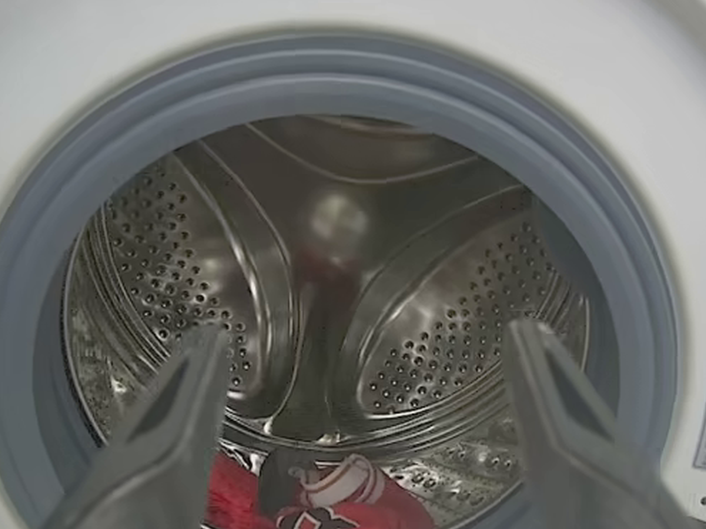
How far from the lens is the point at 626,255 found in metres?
0.317

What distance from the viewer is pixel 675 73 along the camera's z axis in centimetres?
29.1

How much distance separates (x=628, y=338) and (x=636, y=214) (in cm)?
6.0

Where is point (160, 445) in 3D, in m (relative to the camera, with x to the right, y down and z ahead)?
(-0.024, 0.023, 0.087)

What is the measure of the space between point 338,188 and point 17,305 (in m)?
0.409

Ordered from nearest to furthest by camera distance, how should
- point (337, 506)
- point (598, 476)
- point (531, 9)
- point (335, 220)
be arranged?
point (598, 476), point (531, 9), point (337, 506), point (335, 220)

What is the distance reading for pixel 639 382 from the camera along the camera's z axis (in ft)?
1.100

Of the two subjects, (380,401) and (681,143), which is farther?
(380,401)

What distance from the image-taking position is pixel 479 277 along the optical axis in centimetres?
73.8

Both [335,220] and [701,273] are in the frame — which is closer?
[701,273]

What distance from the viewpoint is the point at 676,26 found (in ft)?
0.929

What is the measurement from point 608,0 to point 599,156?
0.064 metres

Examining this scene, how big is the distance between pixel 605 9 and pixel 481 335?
51.9 cm

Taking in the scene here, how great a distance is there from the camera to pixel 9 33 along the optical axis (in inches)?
11.62

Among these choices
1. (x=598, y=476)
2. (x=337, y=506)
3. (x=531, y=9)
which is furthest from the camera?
(x=337, y=506)

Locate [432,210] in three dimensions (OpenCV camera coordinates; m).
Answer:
(0.080, -0.053, 0.712)

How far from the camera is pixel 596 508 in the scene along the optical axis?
0.074 metres

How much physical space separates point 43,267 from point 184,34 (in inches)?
4.83

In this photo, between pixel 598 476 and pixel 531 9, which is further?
pixel 531 9

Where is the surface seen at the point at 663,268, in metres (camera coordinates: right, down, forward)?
(0.145, 0.002, 0.323)

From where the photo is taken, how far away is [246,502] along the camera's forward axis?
522mm

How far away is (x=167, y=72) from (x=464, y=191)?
439 millimetres

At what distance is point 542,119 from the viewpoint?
0.301 metres
